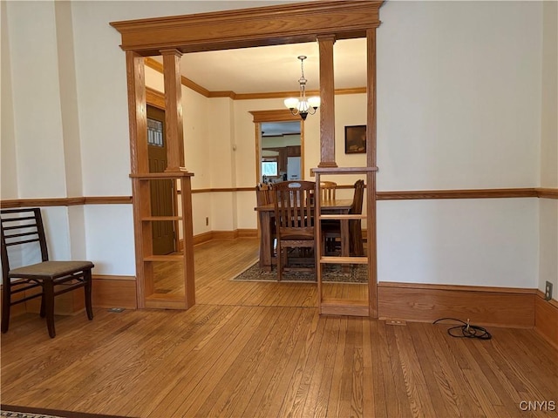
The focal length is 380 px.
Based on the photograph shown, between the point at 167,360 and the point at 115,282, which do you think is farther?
the point at 115,282

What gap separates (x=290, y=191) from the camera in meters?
3.57

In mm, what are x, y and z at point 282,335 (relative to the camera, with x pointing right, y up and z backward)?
(19, -798, -2400)

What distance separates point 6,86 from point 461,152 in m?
3.25

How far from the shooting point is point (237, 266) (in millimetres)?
4504

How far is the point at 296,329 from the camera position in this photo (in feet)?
8.19

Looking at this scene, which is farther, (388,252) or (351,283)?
(351,283)

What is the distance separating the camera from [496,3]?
2.36m

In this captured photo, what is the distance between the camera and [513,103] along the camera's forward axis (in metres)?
2.38

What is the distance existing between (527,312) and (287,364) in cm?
158

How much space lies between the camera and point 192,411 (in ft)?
5.31

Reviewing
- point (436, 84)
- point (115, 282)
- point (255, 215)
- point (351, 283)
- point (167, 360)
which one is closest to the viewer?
point (167, 360)

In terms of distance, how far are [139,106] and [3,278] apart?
1.51 meters

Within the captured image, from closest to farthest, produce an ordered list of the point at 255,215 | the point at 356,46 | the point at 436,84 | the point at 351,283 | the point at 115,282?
the point at 436,84 → the point at 115,282 → the point at 351,283 → the point at 356,46 → the point at 255,215

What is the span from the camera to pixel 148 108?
16.2ft

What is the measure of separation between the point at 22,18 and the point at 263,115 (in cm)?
425

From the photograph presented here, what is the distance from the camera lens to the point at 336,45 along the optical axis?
4332mm

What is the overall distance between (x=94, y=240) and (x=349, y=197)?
4.35 m

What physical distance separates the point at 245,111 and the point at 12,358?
17.7ft

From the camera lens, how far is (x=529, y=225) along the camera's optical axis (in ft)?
7.90

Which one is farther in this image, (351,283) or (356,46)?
(356,46)

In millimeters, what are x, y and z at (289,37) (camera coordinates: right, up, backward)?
(71, 1211, -2682)

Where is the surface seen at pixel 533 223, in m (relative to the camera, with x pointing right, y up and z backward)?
(1.60, -0.09, -2.40)
